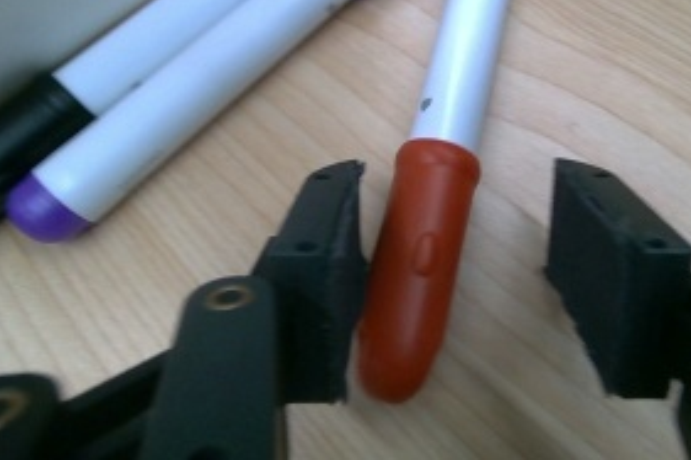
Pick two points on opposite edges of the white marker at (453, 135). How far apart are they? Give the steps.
Actual span: about 1.4 cm
Edge pixels: (414, 127), (479, 141)
Span in the image = sqrt((479 - 414)^2 + (141 - 127)^2) = 66 px
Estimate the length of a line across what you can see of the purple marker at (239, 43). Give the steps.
Actual span: about 1.4 cm
Edge pixels: (222, 22), (264, 73)
Span in the image = sqrt((264 - 222)^2 + (73 - 22)^2) = 66 px
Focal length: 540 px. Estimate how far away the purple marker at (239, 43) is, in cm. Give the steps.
Depth = focal length * actual span / span in the image = 540 * 1.4 / 66 = 11.5 cm
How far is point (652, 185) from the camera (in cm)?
11.7
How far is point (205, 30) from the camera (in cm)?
12.1
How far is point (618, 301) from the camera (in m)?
0.069
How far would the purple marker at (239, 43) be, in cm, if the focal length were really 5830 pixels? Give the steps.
Depth = focal length * actual span / span in the image = 5830 * 1.4 / 66 = 123.7 cm
